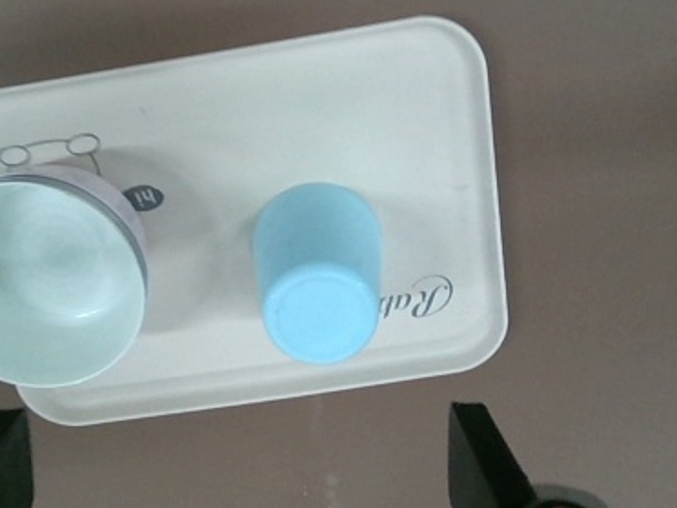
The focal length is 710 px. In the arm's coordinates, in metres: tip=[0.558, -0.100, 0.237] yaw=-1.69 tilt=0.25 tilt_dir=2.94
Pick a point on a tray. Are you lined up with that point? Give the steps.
Tray: pixel (246, 115)
Where the gripper would land: (276, 118)
Offset right in the picture: about -0.016 m
Offset up in the picture: about 0.002 m
Picture right, in the arm's axes = (cos(yaw), sin(yaw)) = (cos(-1.69), sin(-1.69)) = (-0.119, -0.993)
Picture up, in the arm's axes = (-sin(yaw), cos(yaw)) = (0.993, -0.119)
Move = offset right * picture right + offset up * picture up = -0.016 * (-0.119, -0.993) + 0.002 * (0.993, -0.119) = (0.004, 0.016) m
Target = tip + move = (0.558, -0.100) + (0.004, 0.016) = (0.562, -0.084) m
Length of the move = sqrt(0.004^2 + 0.016^2) = 0.016 m
Lined up (within 0.02 m)? 0.016 < 0.02, so yes
